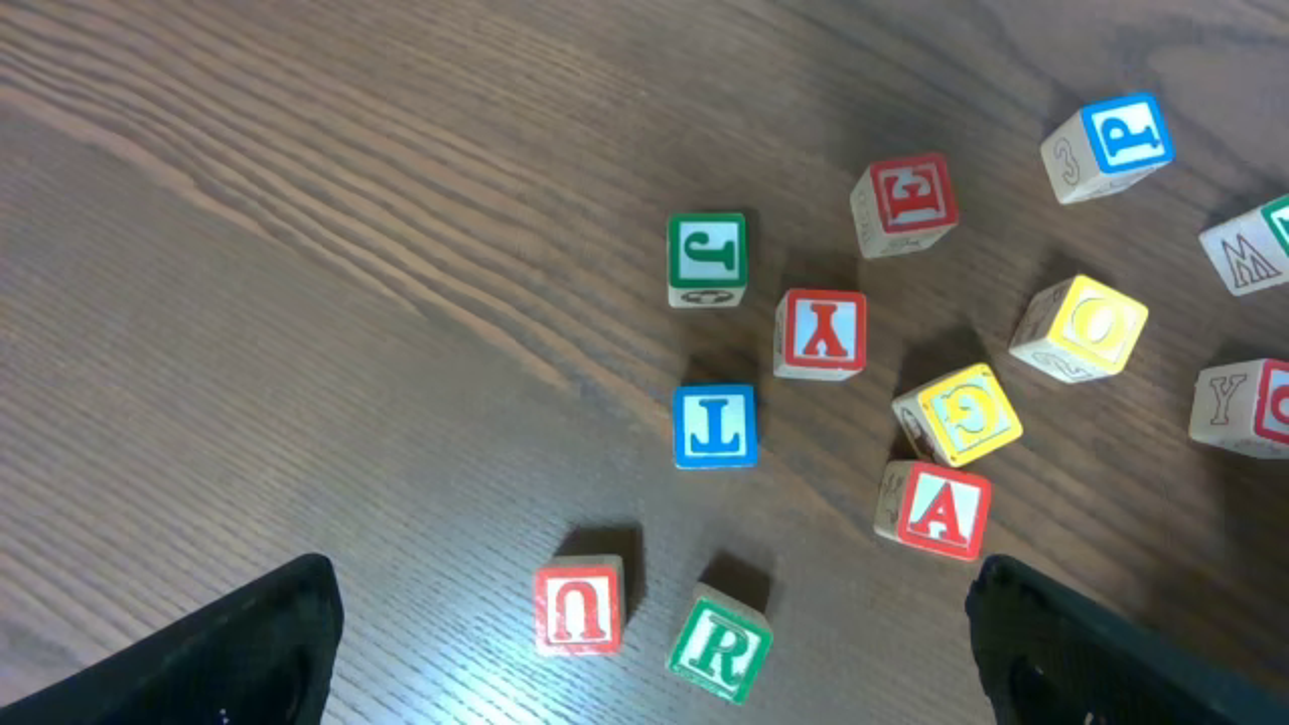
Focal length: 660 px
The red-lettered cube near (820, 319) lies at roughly 24.5 cm from the camera.
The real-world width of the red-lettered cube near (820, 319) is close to 3.3 cm.
